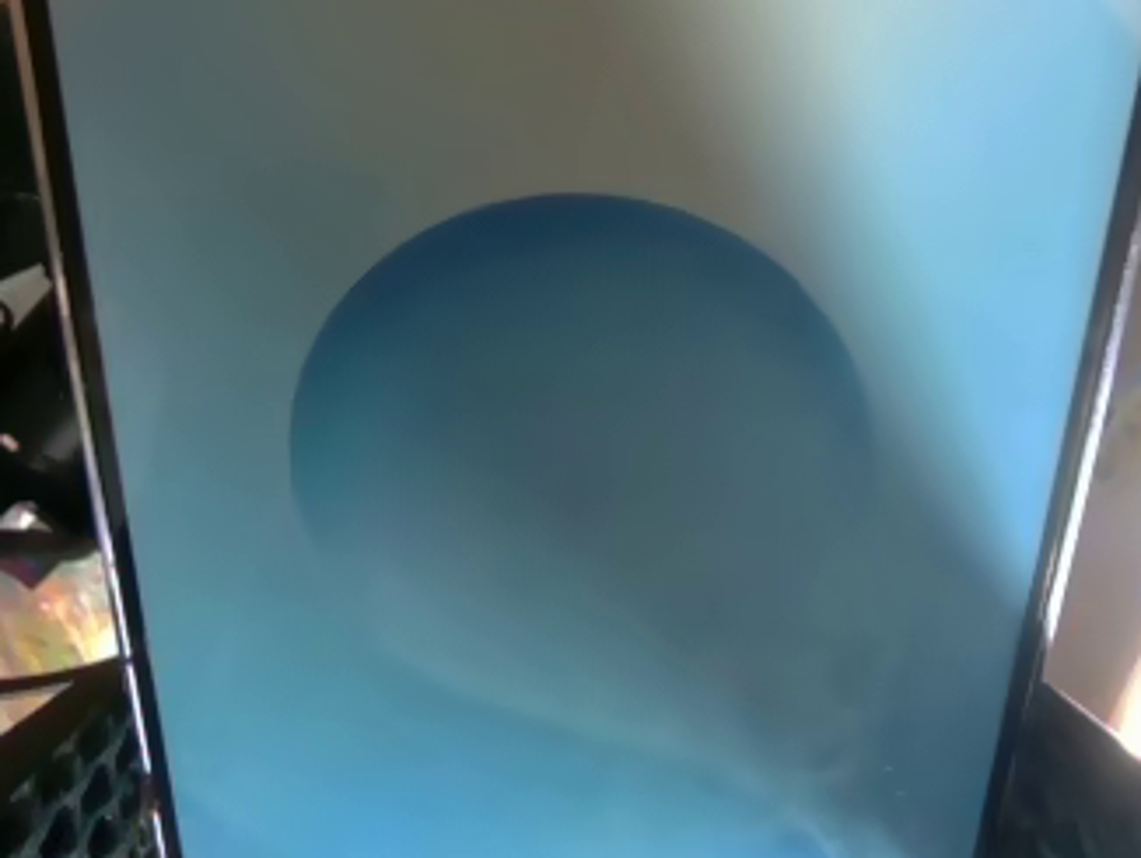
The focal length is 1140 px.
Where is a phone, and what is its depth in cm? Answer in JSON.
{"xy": [600, 54], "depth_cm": 6.8}
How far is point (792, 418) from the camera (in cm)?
7.7
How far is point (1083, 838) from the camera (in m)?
0.079
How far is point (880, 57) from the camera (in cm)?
6.8
